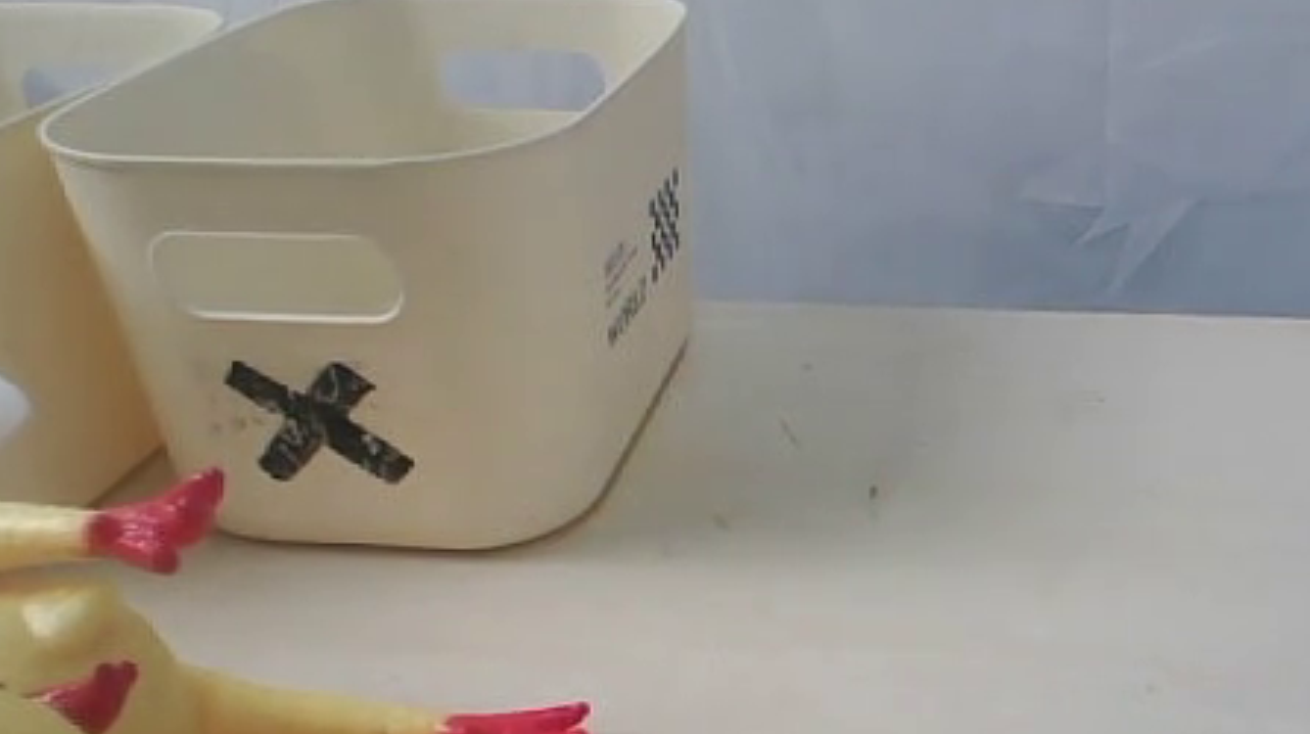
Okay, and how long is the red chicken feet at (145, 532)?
31 millimeters
